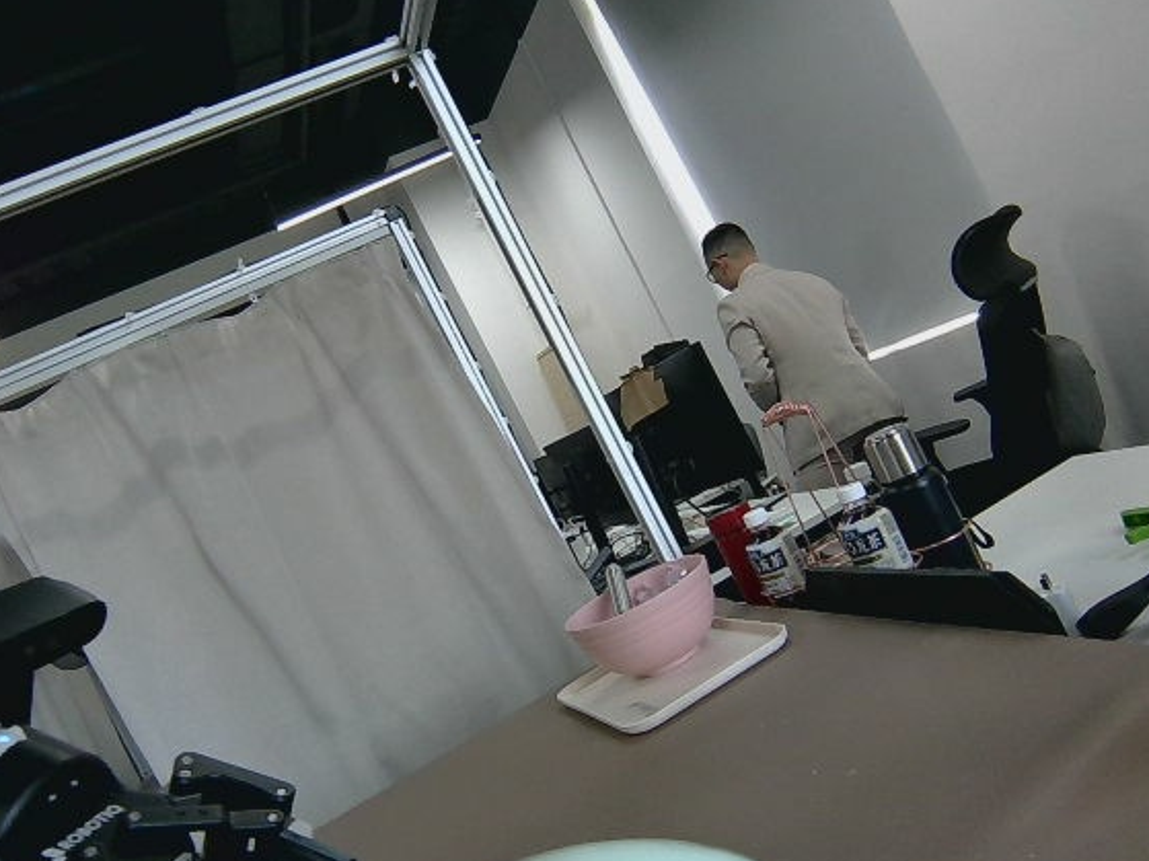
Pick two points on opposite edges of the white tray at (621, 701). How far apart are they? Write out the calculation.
True size ≈ 25.9 cm
Opposite edges: (586, 713), (785, 632)
Size in the image = √((785 - 586)² + (713 - 632)²) = 215 px
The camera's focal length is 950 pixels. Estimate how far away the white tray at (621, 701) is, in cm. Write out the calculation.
Depth = focal length · true size / size in the image = 950 · 25.9 / 215 = 114.4 cm
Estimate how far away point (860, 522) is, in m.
1.07
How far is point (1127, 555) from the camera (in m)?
1.09
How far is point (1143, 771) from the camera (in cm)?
52.5
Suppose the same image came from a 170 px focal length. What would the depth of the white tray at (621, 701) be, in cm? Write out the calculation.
Depth = focal length · true size / size in the image = 170 · 25.9 / 215 = 20.5 cm
